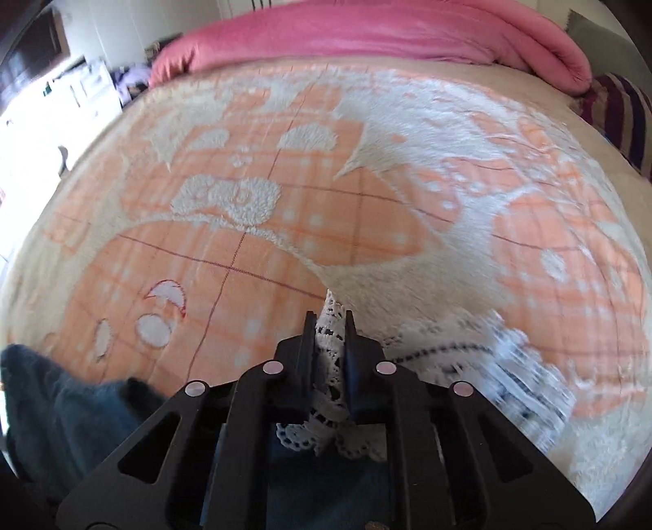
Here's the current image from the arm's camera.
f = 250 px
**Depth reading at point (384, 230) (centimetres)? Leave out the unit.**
15.9

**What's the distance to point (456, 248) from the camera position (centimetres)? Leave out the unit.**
14.6

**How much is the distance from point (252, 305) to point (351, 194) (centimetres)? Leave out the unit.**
10.4

